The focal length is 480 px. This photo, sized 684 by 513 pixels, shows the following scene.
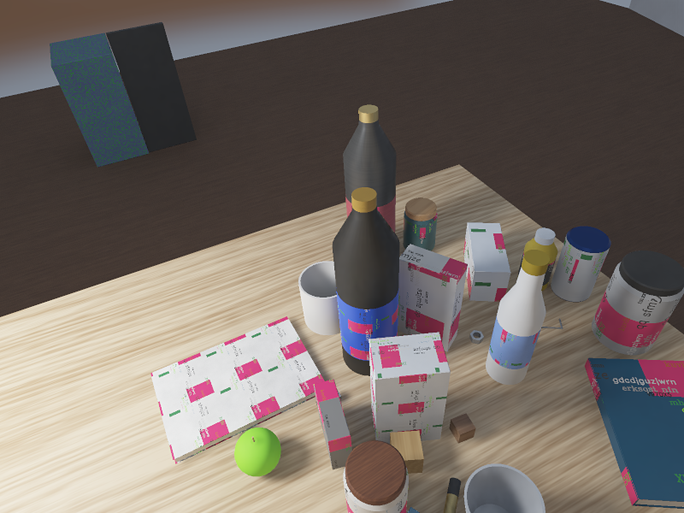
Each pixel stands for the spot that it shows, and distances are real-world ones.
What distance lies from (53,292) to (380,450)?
2223mm

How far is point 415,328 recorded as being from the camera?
787 mm

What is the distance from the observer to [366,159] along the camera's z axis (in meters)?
0.76

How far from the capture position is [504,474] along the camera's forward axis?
1.853ft

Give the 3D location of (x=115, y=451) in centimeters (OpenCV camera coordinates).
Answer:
(-32.1, 27.6, 68.6)

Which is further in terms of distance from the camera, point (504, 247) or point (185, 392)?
point (504, 247)

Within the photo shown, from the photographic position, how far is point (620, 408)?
0.67 m

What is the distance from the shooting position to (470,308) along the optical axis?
0.84 metres

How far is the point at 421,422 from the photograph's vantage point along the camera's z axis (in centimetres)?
63.6

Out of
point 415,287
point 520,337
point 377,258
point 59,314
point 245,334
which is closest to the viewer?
point 377,258

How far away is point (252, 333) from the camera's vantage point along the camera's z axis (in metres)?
0.81

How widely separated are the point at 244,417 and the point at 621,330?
0.57 m

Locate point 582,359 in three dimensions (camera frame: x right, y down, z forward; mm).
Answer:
(374, 160, 752)

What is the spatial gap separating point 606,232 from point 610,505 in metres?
2.05

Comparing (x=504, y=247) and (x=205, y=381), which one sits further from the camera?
(x=504, y=247)

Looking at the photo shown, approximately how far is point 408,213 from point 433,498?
482mm

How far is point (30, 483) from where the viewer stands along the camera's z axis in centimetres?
65.9
